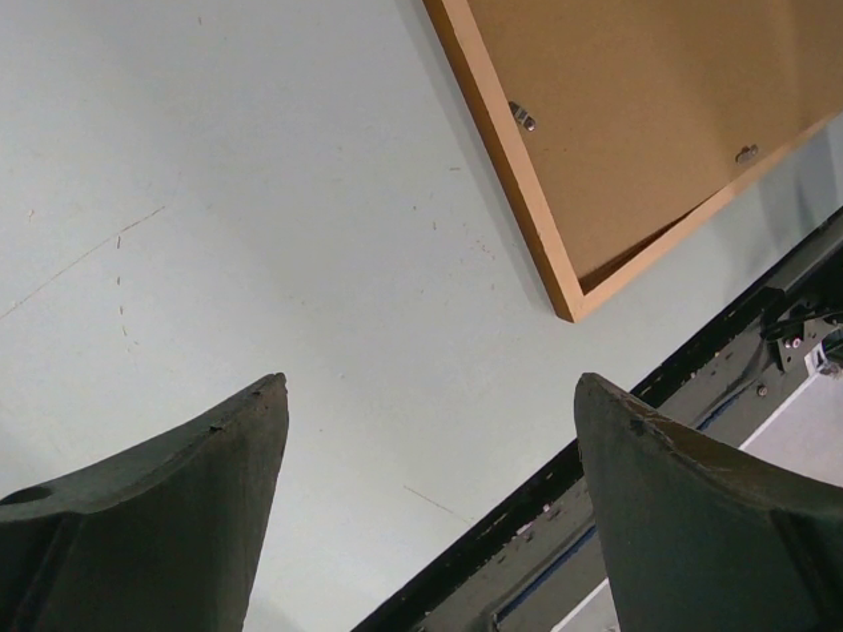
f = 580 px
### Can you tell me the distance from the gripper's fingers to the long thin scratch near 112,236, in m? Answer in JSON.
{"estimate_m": 0.216}

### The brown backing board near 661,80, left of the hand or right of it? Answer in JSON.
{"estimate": "right"}

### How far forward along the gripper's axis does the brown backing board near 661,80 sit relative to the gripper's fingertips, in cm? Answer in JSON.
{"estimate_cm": 30.7}

